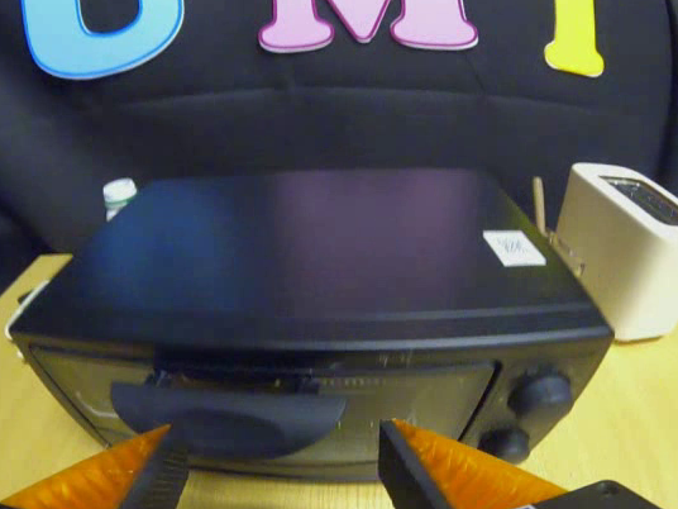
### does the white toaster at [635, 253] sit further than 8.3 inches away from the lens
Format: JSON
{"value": true}

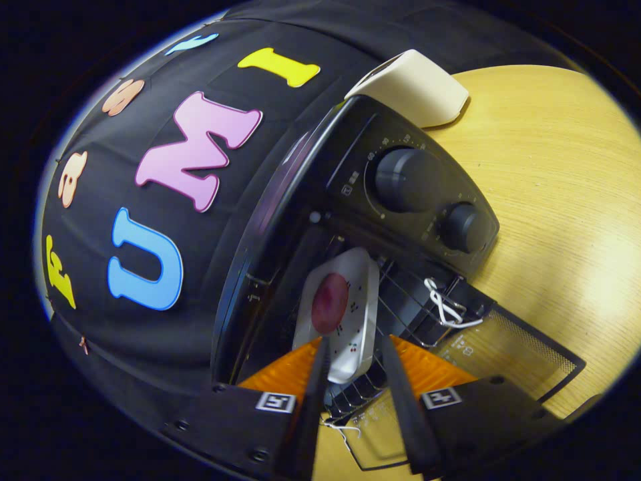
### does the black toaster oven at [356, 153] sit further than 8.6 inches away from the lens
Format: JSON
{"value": false}

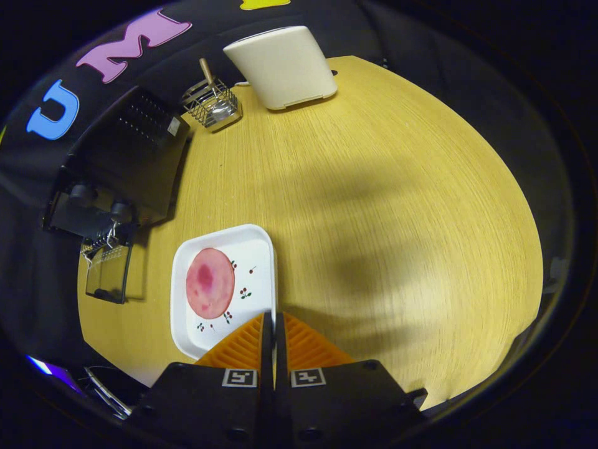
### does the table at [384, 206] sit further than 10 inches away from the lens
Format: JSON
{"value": false}

